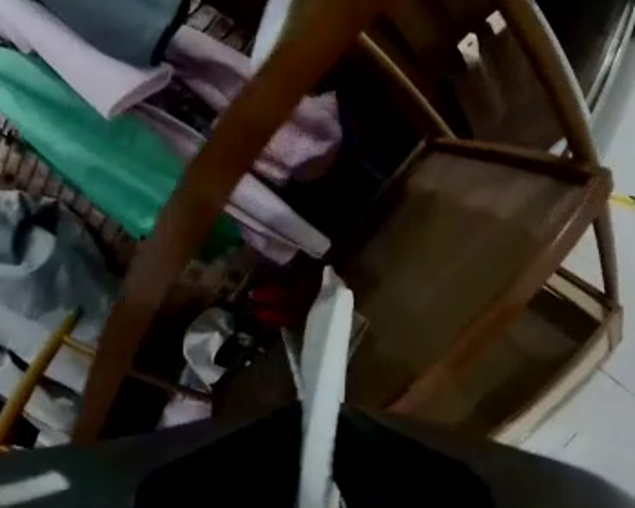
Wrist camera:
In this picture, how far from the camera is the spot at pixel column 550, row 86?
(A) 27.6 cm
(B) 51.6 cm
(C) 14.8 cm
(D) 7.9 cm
C
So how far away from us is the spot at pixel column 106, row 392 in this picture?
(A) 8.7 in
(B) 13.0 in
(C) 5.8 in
C
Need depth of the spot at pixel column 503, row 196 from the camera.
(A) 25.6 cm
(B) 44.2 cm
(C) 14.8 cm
A
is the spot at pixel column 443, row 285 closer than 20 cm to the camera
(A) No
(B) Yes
A
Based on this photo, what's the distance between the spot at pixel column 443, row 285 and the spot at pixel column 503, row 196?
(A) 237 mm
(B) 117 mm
B
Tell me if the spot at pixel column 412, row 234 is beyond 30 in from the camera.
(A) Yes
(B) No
B
